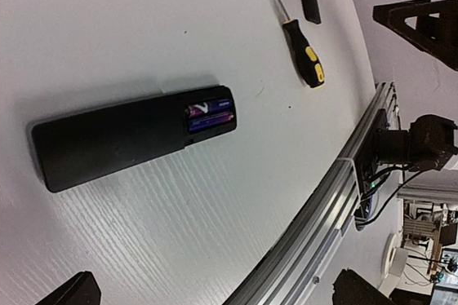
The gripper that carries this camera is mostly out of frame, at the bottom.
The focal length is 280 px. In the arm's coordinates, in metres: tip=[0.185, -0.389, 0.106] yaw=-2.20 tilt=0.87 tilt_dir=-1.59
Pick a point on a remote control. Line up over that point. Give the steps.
Remote control: pixel (117, 142)
Spot straight below the gripper: (108, 233)
Error right in the image ~ 0.002 m
Error up in the image ~ 0.058 m
Image right, in the arm's axes = (cos(yaw), sin(yaw)) = (cos(-2.20), sin(-2.20)) = (-0.589, -0.808)
Image up, in the arm's axes = (-sin(yaw), cos(yaw)) = (0.808, -0.589)
Move = error right * image right + error up * image up = 0.002 * (-0.589, -0.808) + 0.058 * (0.808, -0.589) = (0.046, -0.036) m
Target = tip + move = (0.185, -0.389) + (0.046, -0.036) = (0.231, -0.425) m
Length of the move = sqrt(0.046**2 + (-0.036)**2) = 0.058 m
Lined up before the move (within 0.02 m)? 0.058 >= 0.02, so no
